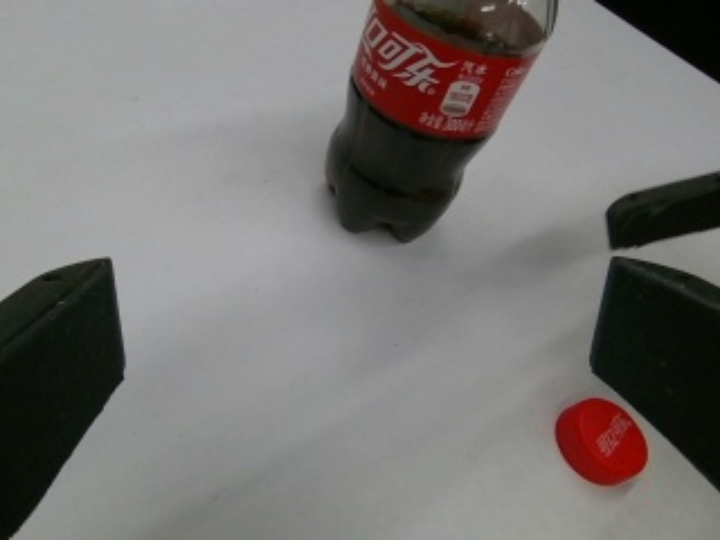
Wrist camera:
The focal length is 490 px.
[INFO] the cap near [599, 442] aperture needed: 0.03 m.
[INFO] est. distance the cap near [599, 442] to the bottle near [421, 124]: 0.13 m.
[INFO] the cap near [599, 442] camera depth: 0.18 m.
